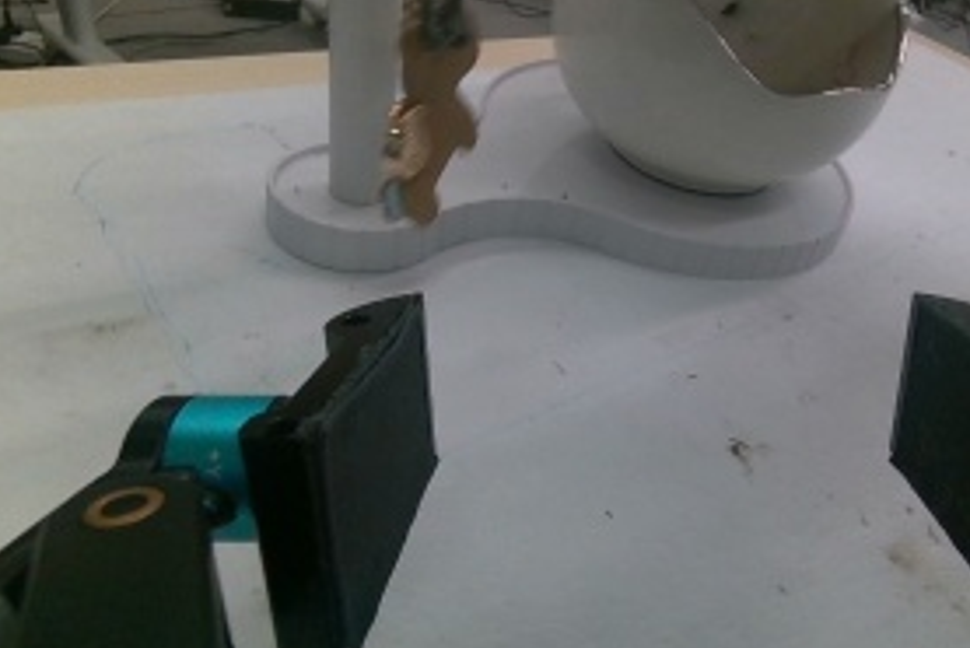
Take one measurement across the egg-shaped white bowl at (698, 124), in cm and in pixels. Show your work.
True span ≈ 12.0 cm
Opposite edges: (554, 25), (869, 123)
Span in the image = sqrt((869 - 554)^2 + (123 - 25)^2) = 330 px
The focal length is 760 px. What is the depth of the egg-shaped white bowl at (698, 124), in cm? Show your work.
Distance = focal length * true span / span in the image = 760 * 12.0 / 330 = 27.6 cm
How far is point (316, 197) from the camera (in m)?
0.246
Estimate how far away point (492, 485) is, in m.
0.191
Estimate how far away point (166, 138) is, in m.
0.276
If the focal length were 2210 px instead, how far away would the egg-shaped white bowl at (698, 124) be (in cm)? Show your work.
Distance = focal length * true span / span in the image = 2210 * 12.0 / 330 = 80.4 cm
